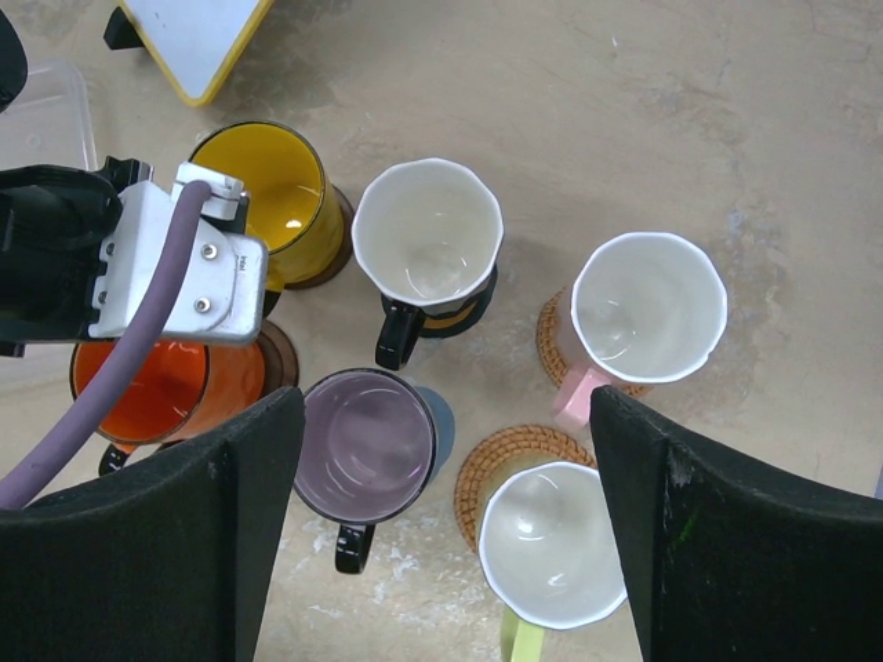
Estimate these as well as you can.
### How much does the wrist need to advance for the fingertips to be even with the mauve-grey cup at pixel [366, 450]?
10.0 cm

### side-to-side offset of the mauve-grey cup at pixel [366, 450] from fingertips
5.9 cm left

